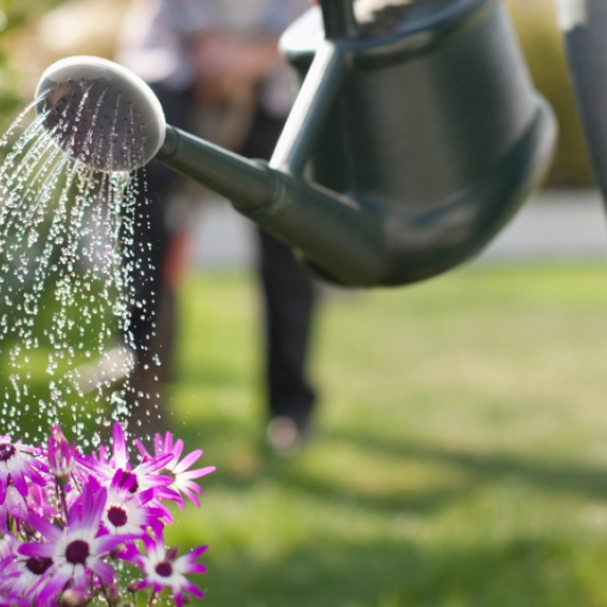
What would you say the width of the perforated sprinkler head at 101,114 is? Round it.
0.1 m.
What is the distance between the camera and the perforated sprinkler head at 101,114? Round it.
1.3 m.
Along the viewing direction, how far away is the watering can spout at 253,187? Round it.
1.3 m.
